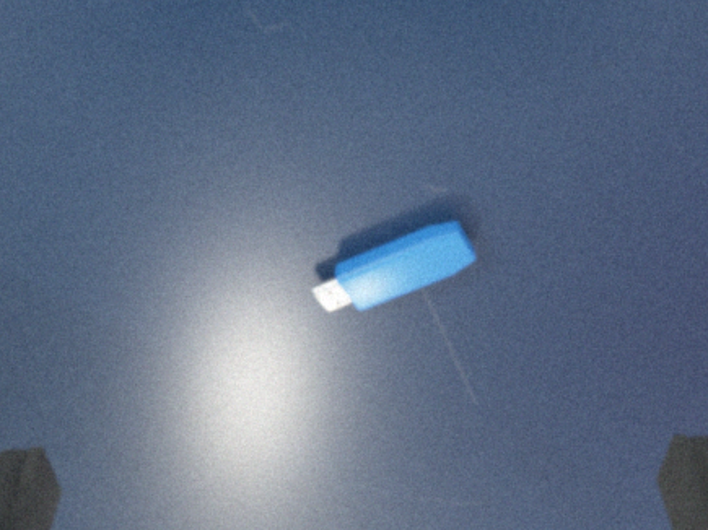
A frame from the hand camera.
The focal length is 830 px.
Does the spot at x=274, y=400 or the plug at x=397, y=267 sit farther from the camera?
the spot at x=274, y=400
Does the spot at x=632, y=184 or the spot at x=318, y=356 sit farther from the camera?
the spot at x=318, y=356
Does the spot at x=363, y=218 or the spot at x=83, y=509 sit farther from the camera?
the spot at x=83, y=509
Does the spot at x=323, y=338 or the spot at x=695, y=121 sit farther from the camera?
the spot at x=323, y=338
